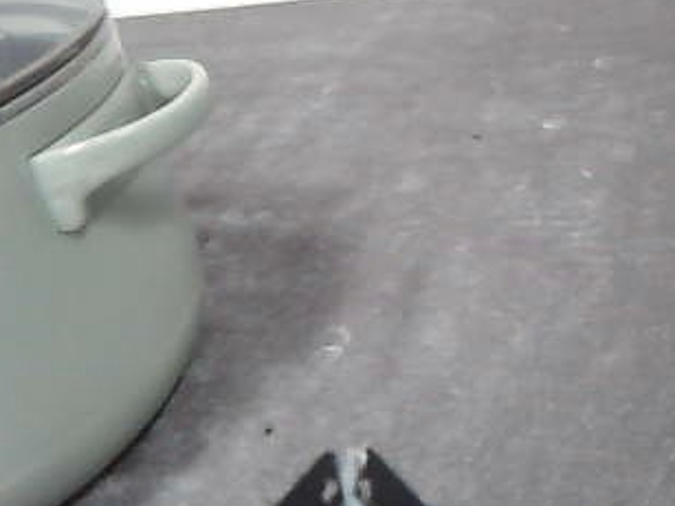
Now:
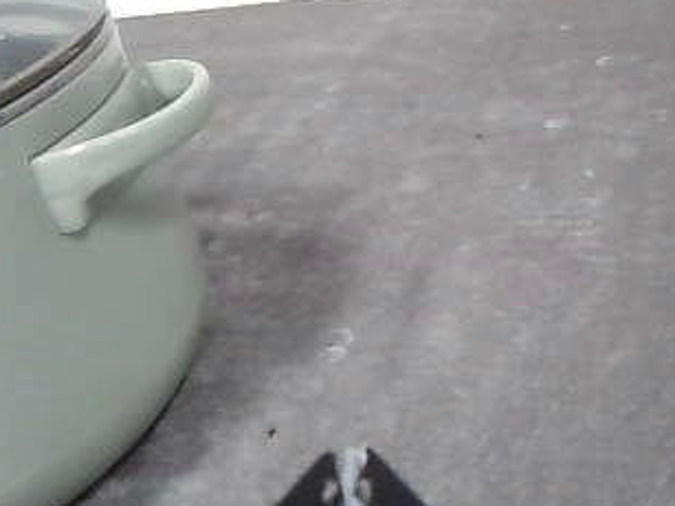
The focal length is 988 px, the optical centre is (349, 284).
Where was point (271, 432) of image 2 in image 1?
[268, 431]
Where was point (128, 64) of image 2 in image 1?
[127, 64]
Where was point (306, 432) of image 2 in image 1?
[303, 431]
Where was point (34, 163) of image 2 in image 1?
[32, 162]
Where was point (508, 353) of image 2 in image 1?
[505, 353]
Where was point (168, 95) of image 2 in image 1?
[166, 95]
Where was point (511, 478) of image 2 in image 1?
[507, 477]
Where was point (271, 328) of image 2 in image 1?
[268, 328]
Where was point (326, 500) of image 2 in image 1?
on the gripper
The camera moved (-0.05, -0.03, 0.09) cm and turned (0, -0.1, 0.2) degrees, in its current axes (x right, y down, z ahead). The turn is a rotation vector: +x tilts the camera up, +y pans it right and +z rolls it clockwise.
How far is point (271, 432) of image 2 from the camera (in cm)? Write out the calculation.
Match in image 1: (268, 431)
Lens distortion: small
Corrected for the turn = (268, 431) rotated by (0, 0.1, -0.2) degrees = (270, 431)
Parallax in x = 270 - 271 = -1 px, too small to triangulate
Depth by eye: about 34.8 cm
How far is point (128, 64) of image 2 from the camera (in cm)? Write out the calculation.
Match in image 1: (127, 64)
Lens distortion: small
Corrected for the turn = (127, 64) rotated by (0, 0.1, -0.2) degrees = (128, 65)
Parallax in y = 65 - 64 = 1 px, too small to triangulate
Depth by eye: about 32.7 cm
